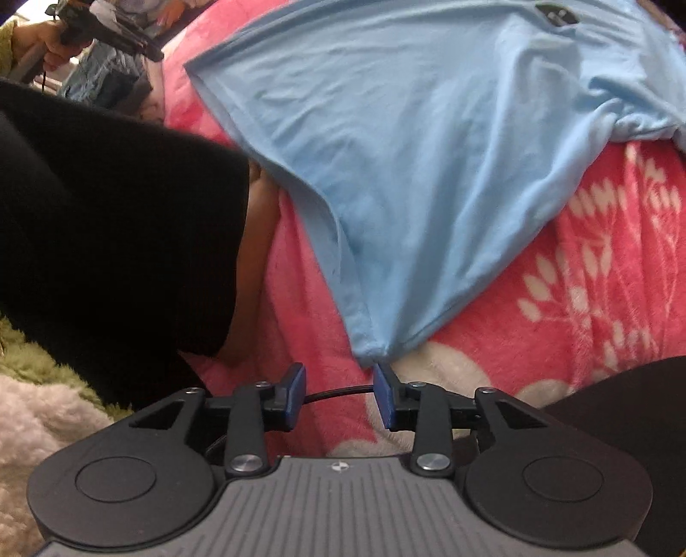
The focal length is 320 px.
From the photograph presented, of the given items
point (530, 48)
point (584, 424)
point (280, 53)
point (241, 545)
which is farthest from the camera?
point (280, 53)

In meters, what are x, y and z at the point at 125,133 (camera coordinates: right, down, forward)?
(-0.146, -0.109, 0.162)

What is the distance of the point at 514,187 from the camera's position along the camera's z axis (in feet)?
0.644

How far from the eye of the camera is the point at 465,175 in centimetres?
21.5

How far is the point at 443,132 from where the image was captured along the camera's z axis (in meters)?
0.223

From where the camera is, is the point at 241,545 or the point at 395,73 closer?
the point at 241,545

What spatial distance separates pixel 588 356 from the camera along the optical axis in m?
0.171

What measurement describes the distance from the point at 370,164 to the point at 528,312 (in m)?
0.167

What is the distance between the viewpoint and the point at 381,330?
0.231 meters

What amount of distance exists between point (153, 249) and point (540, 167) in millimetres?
296

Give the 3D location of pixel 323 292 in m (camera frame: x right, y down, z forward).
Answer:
(-0.013, 0.000, 0.265)

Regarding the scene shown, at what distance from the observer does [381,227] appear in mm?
239

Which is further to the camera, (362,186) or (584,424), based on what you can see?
(362,186)

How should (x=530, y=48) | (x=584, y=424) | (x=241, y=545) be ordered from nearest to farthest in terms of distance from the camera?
1. (x=241, y=545)
2. (x=584, y=424)
3. (x=530, y=48)

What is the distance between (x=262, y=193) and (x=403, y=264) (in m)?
0.153

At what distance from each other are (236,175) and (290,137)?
7.1 cm

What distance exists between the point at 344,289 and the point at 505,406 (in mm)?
178

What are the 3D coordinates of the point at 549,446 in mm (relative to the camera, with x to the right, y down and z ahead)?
(47, 34, 54)

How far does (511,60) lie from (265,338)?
350 mm

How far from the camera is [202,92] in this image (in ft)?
1.116

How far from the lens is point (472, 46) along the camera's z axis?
22.2 cm

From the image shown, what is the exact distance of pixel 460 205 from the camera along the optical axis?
0.703ft

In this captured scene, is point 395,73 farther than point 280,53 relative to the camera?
No
